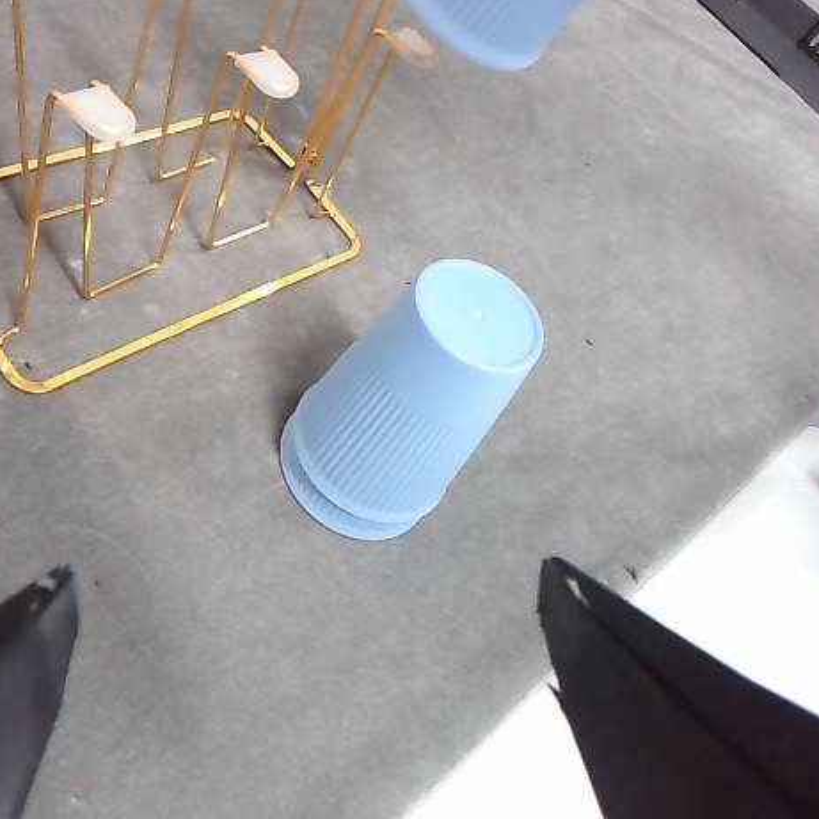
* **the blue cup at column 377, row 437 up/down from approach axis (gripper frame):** 6.6 cm down
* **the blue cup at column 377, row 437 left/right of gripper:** right
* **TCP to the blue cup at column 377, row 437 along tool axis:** 20.7 cm
